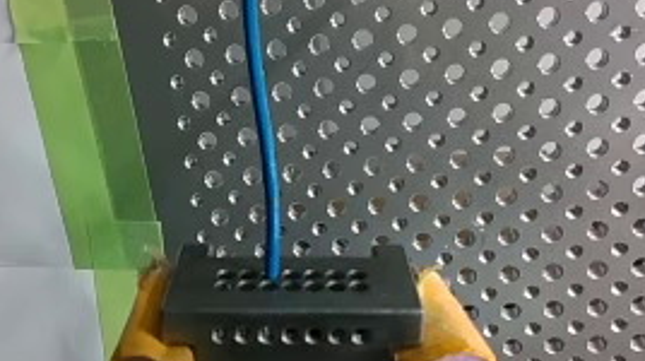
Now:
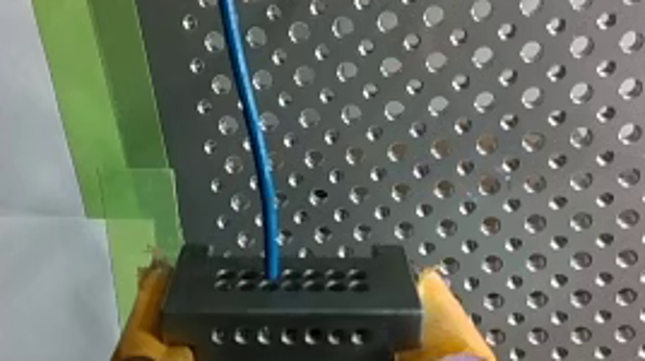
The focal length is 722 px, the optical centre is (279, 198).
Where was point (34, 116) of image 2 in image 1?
[24, 171]
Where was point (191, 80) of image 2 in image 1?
[178, 136]
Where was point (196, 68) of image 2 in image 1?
[182, 125]
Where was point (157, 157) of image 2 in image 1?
[145, 211]
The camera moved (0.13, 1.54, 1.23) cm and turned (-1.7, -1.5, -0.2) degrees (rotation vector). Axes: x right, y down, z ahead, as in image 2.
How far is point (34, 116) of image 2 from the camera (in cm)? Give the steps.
Match in image 1: (24, 171)
Lens distortion: small
With the camera's turn undone = (24, 171) rotated by (1.7, 1.5, 0.2) degrees = (45, 149)
Disparity in y = 149 - 116 = 33 px
Pixels from centre = 149 - 198 = -49 px
Depth = (focal length · move down - pixels from centre · move ahead) / disparity = (722 · 1.54 - (-49) · 1.23) / 33 = (1111.88 - (-60.27)) / 33 = 1172.15 / 33 = 35.5 cm
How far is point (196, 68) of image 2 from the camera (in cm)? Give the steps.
Match in image 1: (182, 125)
Lens distortion: small
With the camera's turn undone = (182, 125) rotated by (1.7, 1.5, 0.2) degrees = (201, 103)
Disparity in y = 103 - 68 = 35 px
Pixels from centre = 103 - 198 = -95 px
Depth = (focal length · move down - pixels from centre · move ahead) / disparity = (722 · 1.54 - (-95) · 1.23) / 35 = (1111.88 - (-116.85)) / 35 = 1228.73 / 35 = 35.1 cm
